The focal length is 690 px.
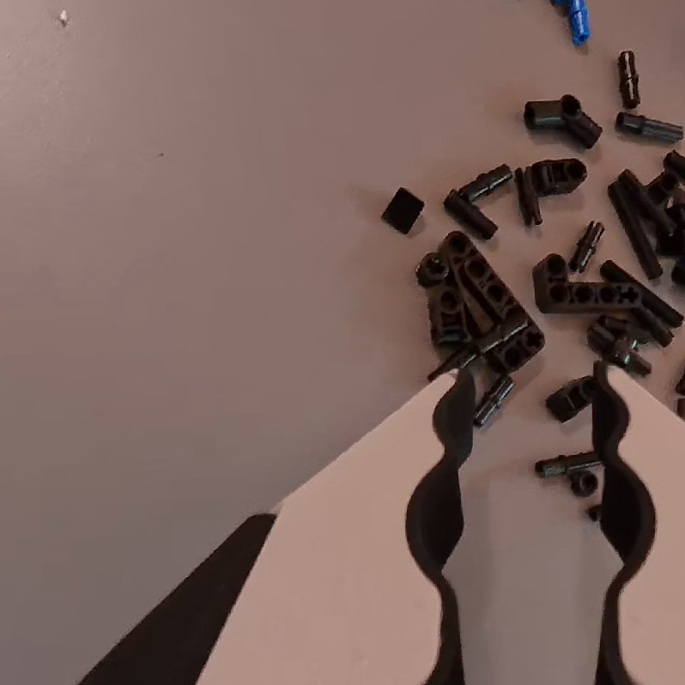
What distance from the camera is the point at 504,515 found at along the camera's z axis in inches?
7.17

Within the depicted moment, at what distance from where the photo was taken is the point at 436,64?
20.7cm

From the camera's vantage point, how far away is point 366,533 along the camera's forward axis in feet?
0.292

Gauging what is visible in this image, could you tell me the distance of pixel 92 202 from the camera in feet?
0.607

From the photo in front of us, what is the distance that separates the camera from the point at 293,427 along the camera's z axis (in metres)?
0.180

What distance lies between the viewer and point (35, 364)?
0.576 feet

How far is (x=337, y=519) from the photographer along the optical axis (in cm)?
9.3

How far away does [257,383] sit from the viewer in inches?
7.14
